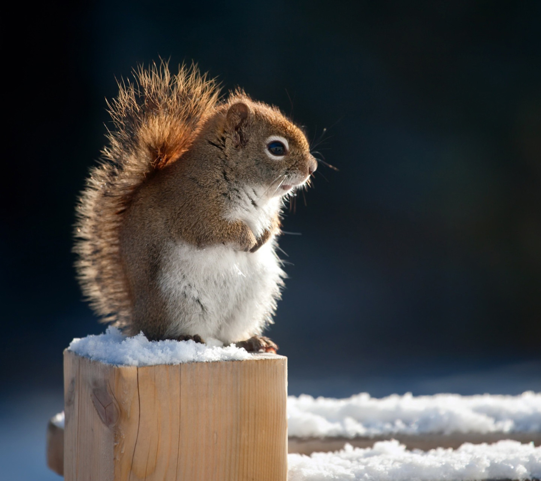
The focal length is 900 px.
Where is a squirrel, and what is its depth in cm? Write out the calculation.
Location: (188, 211)
Edge pixels: (175, 339), (203, 74)
Apparent size = sqrt((203 - 175)^2 + (339 - 74)^2) = 266 px
True size: about 13.3 cm
Depth = focal length * true size / apparent size = 900 * 13.3 / 266 = 45.0 cm
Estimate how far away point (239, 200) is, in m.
0.442
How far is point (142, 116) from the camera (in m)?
0.474
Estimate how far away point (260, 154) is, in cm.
44.9
